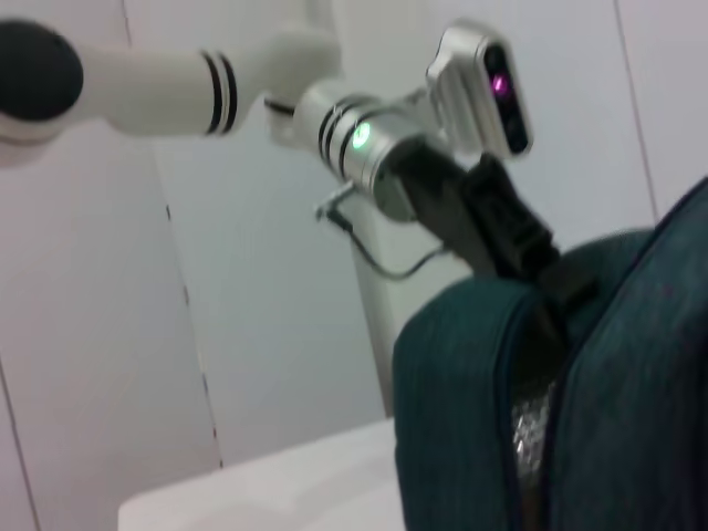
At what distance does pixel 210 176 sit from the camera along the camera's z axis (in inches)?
52.35

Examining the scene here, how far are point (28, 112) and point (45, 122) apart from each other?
0.01m

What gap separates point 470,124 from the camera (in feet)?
1.42

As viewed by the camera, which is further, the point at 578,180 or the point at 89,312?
the point at 89,312

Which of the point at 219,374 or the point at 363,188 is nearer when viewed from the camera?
the point at 363,188

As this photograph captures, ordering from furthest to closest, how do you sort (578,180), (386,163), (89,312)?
(89,312) → (578,180) → (386,163)

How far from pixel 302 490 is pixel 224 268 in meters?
0.79

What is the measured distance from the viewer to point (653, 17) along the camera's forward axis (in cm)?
60.7

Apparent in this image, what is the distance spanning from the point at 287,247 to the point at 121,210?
325mm

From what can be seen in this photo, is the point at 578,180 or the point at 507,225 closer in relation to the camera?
the point at 507,225

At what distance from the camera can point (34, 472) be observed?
1.31 metres

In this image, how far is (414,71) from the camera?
1004mm

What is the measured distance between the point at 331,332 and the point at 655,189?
828 millimetres

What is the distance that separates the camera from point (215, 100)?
46.8 cm

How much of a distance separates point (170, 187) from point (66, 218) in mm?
199

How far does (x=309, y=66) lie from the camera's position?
48.8cm

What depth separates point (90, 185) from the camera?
1.29 meters

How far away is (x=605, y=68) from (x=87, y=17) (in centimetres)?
98.2

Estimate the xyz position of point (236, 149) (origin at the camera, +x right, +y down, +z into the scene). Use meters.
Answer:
(-0.248, -0.232, 1.325)

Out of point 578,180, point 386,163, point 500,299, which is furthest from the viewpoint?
point 578,180

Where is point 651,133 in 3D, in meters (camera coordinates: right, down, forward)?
(0.273, -0.126, 0.637)

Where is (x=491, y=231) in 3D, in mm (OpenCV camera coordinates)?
(60, -16, 308)

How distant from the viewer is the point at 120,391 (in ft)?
4.38
